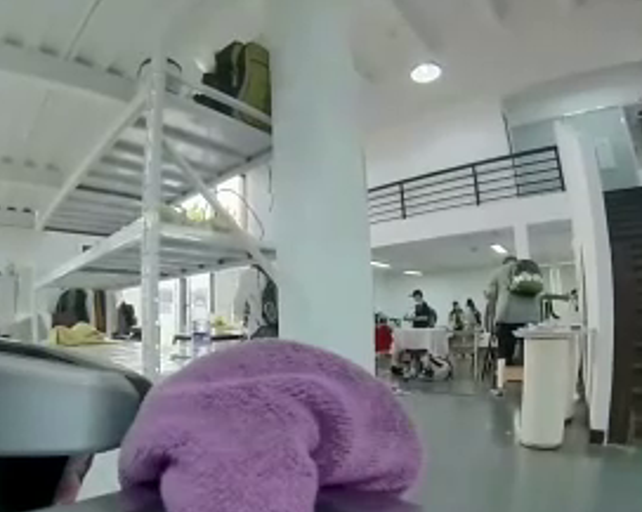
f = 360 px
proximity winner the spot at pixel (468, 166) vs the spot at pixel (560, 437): spot at pixel (560, 437)
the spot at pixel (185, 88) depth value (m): 1.06
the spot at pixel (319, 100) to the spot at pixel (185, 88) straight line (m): 0.43
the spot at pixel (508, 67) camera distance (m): 6.16
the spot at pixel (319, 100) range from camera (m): 1.16
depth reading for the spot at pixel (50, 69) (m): 1.74
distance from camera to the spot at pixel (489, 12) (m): 5.79
